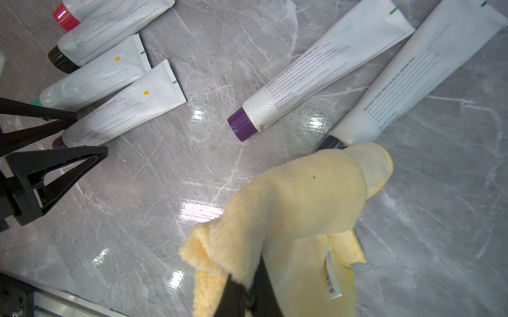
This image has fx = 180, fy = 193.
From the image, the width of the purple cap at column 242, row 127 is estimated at 1.9 centimeters.
